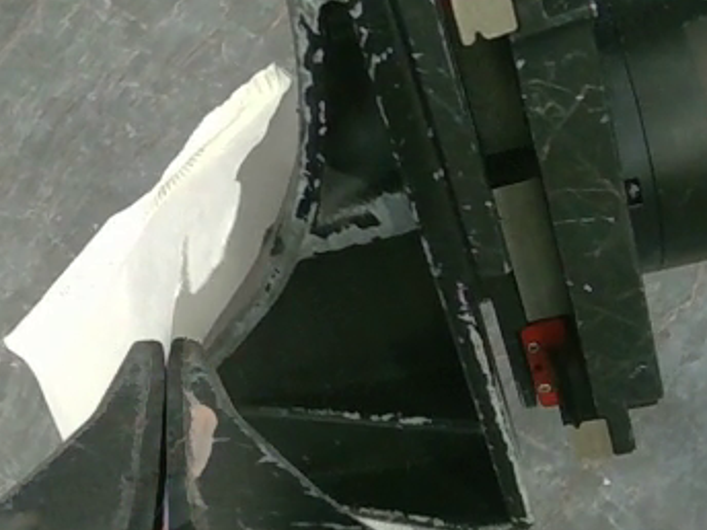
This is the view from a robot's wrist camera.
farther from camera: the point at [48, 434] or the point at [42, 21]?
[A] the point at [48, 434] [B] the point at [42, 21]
B
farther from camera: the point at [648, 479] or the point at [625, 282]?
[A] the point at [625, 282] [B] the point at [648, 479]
B
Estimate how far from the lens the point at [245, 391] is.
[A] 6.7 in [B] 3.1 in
A
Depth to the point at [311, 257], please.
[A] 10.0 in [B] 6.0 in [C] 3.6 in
B
